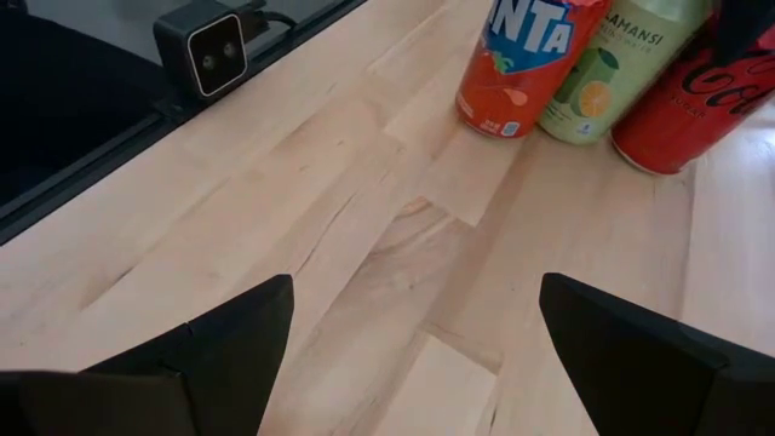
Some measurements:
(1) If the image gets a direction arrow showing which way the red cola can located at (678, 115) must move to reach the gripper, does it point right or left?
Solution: left
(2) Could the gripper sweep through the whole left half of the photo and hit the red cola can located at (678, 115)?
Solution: no
